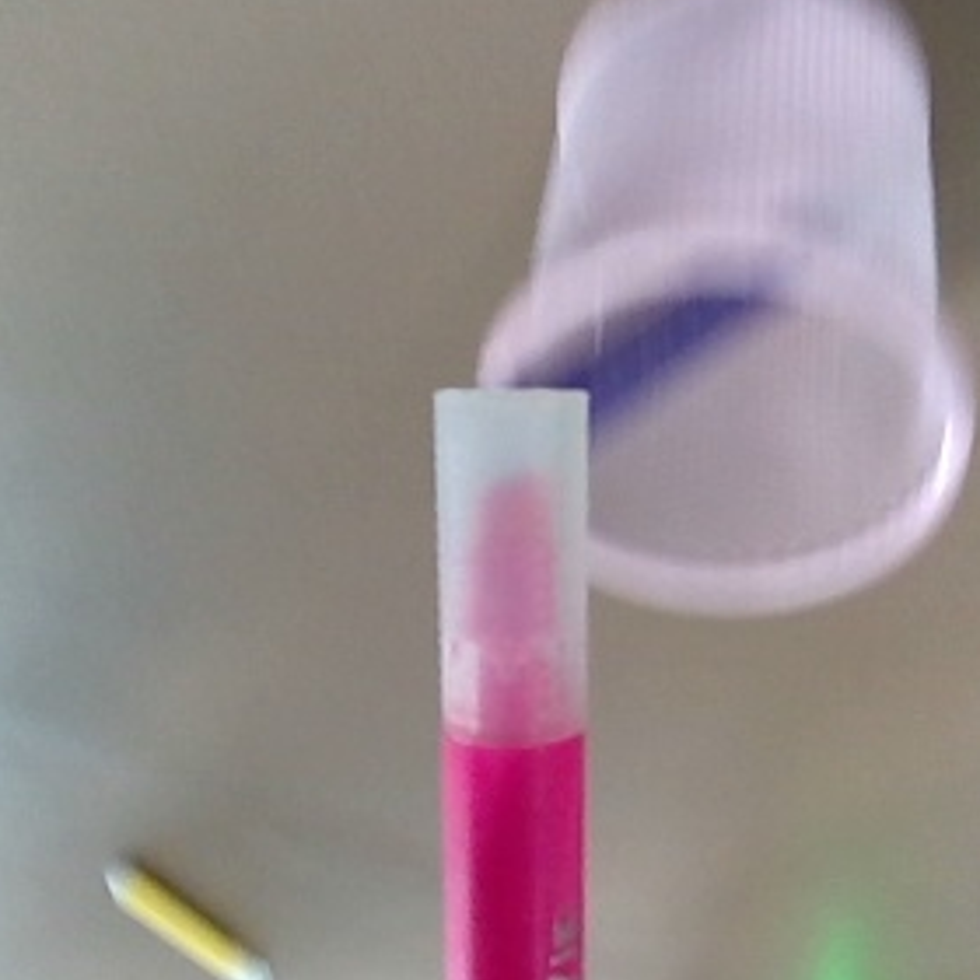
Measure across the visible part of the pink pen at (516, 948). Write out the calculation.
Actual size ~ 1.4 cm
Opposite edges: (449, 948), (582, 948)
Apparent size = 582 - 449 = 133 px
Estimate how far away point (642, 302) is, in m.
0.239
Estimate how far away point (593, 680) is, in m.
0.487
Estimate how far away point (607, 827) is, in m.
0.579
